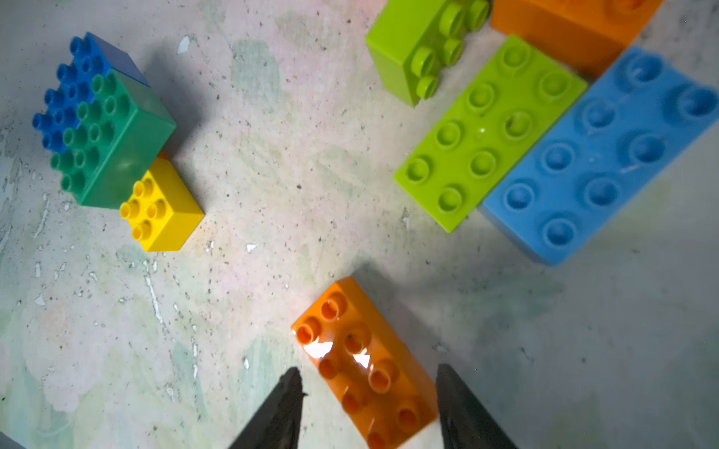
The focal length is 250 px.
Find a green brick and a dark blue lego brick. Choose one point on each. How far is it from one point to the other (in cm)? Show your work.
Green brick: at (522, 91), depth ~ 8.8 cm
Dark blue lego brick: at (642, 113), depth ~ 7.7 cm
Offset across the image ~ 3.2 cm
Depth offset = 8.8 - 7.7 = 1.1 cm
Total distance = sqrt(offset across the image**2 + depth offset**2) = sqrt(3.2**2 + 1.1**2) = 3.4 cm
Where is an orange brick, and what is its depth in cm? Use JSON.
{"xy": [380, 384], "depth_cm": 10.3}
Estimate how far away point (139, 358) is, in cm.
17.9
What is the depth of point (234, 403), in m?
0.15
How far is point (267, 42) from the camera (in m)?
0.15
